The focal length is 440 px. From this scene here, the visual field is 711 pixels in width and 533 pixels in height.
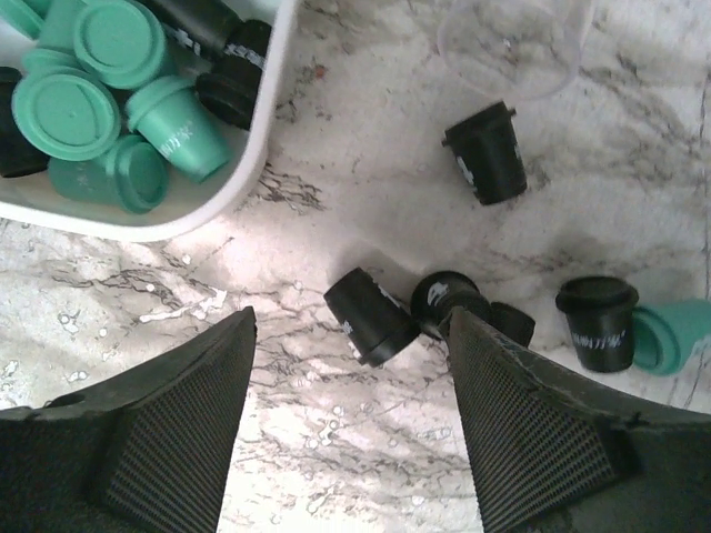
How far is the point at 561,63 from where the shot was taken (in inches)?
9.00

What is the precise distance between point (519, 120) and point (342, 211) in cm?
10.5

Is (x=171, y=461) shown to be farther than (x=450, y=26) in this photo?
No

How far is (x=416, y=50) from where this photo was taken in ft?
0.740

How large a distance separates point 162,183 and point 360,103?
10.7 centimetres

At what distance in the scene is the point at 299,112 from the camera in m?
0.225

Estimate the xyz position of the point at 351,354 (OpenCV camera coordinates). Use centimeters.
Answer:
(-0.3, 4.5, 23.1)

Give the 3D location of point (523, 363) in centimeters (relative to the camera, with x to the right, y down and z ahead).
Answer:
(3.6, 2.1, 9.5)

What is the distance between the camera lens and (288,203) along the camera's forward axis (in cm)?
22.6

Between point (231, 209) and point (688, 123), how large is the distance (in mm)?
248

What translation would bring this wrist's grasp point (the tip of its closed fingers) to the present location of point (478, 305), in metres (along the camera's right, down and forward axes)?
(0.058, -0.002, 0.040)

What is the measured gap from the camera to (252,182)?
0.212 metres

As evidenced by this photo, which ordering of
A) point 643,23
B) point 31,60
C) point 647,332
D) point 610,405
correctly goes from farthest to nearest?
point 643,23
point 647,332
point 31,60
point 610,405

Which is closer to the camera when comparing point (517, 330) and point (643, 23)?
point (517, 330)

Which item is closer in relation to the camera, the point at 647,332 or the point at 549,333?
the point at 647,332

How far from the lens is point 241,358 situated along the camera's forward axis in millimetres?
132

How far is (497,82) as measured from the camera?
22.8 centimetres

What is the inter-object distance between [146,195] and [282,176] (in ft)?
0.216

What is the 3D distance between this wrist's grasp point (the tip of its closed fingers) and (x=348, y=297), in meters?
0.057

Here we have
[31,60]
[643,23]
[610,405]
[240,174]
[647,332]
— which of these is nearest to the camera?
[610,405]

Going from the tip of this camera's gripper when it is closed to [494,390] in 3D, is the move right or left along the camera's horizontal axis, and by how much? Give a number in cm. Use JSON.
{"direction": "right", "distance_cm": 3.7}

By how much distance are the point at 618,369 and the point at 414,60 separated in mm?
186

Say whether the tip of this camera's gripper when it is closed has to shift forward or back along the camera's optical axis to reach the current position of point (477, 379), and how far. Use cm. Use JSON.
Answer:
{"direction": "back", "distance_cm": 3.4}

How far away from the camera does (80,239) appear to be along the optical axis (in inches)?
8.78

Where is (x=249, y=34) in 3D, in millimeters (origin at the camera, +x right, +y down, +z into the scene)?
(-49, -105, 194)

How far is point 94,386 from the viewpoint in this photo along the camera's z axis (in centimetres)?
8.3

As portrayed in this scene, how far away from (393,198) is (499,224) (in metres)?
0.058
